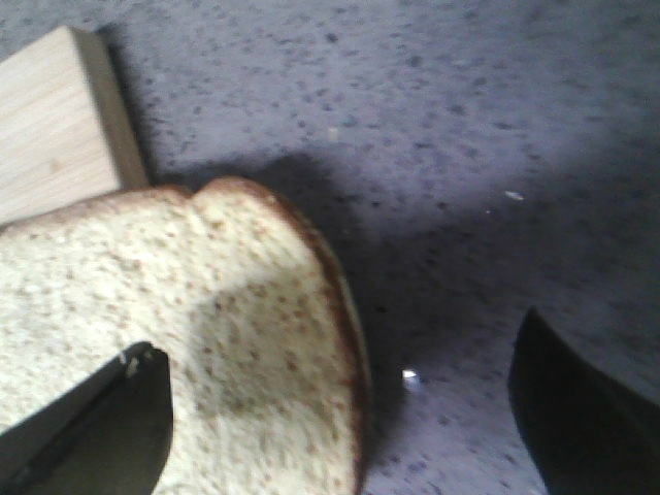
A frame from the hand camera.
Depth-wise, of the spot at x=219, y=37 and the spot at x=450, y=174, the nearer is the spot at x=450, y=174.
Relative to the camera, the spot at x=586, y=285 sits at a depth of 138 mm.
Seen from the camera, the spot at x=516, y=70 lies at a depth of 143 mm.
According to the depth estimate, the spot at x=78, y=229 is 152 mm from the camera.
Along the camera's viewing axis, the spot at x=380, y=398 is 159 mm out.
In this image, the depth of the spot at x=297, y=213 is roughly 139 mm.
